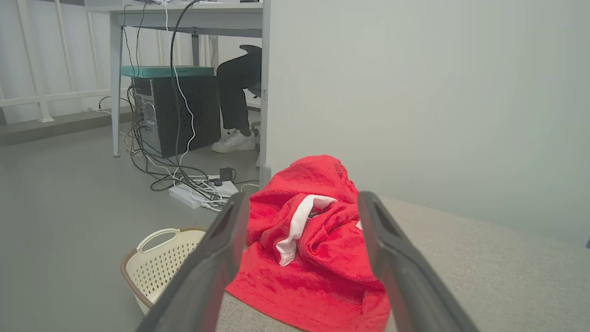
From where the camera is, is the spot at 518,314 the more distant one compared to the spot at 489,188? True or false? false
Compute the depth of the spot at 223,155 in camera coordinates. roughly 1827 mm
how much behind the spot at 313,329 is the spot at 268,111 roughly 679 mm
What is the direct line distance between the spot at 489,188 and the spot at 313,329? roughly 662 mm
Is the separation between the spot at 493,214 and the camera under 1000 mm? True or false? true
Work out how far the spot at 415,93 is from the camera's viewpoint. roughly 713 mm
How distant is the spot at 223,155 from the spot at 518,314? roughly 1728 mm
